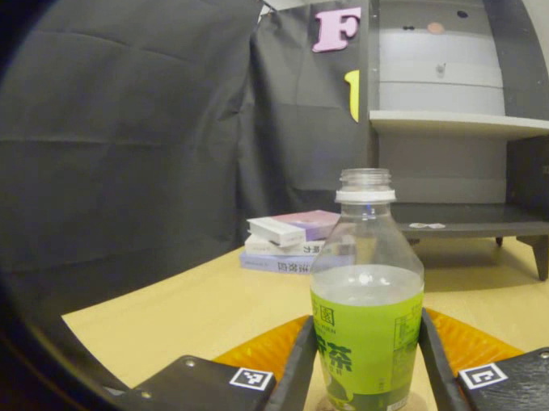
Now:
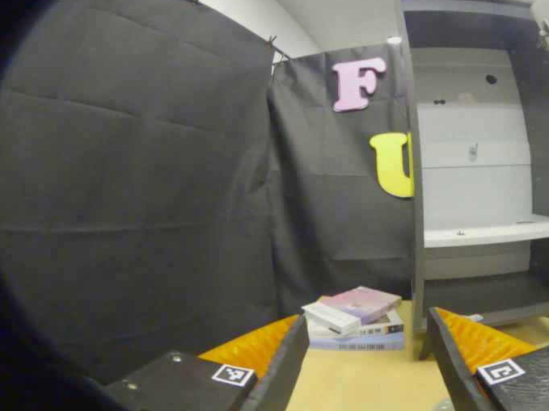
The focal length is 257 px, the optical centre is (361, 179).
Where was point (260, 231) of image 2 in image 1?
[228, 164]
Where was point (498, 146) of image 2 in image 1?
[467, 68]
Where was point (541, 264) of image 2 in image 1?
[518, 194]
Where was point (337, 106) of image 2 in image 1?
[316, 47]
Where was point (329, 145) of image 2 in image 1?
[304, 80]
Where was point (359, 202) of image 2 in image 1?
[328, 130]
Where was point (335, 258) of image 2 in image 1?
[300, 188]
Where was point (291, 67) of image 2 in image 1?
[277, 17]
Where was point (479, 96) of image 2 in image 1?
[448, 26]
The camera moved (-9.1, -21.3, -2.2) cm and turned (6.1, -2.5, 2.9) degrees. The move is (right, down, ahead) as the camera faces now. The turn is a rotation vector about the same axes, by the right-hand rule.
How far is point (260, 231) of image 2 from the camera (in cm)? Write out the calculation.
Same point in image 1: (228, 164)
Lens distortion: too large to triangulate
Depth ≈ 113.4 cm
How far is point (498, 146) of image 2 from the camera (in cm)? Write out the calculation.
Same point in image 1: (467, 68)
Lens distortion: too large to triangulate
Depth ≈ 72.7 cm
